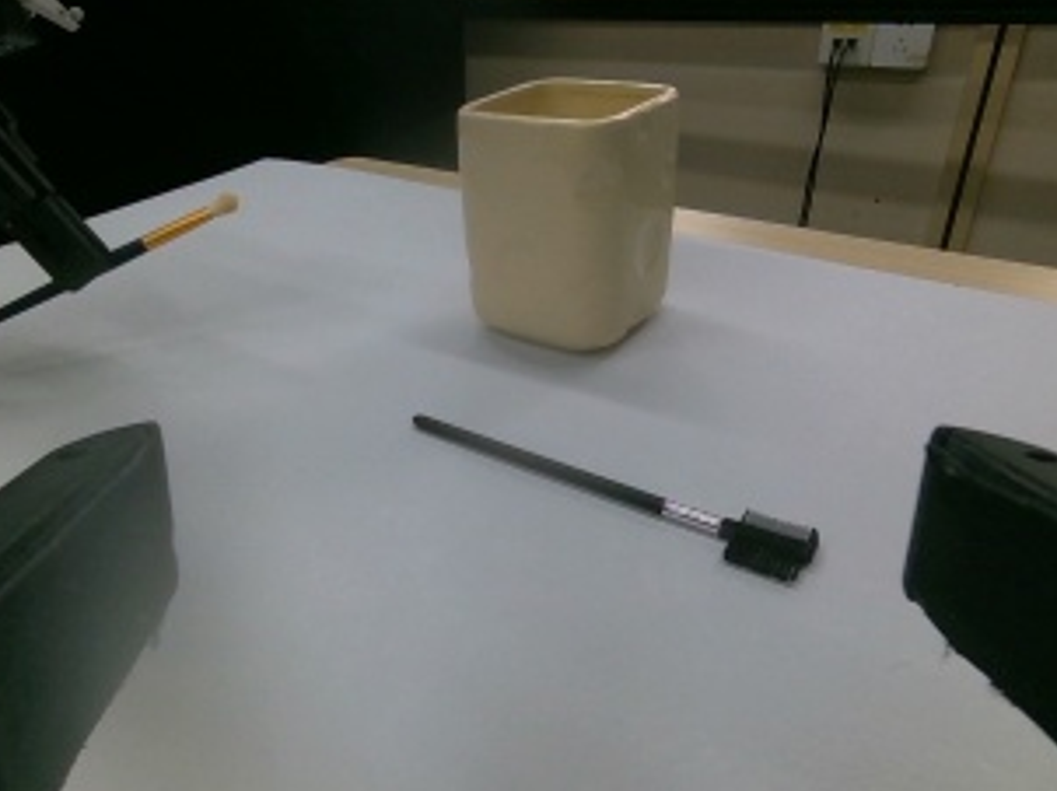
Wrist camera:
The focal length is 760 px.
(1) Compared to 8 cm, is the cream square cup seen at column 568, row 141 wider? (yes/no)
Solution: yes
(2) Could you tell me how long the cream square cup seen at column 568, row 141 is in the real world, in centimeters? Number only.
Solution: 13.7
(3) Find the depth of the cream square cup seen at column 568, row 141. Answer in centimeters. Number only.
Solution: 30.6
